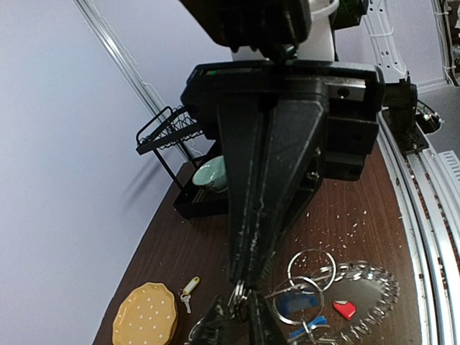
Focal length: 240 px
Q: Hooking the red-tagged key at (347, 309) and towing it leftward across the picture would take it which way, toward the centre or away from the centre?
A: toward the centre
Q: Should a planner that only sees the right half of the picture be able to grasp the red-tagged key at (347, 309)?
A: yes
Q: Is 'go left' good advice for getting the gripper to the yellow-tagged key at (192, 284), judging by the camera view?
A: yes
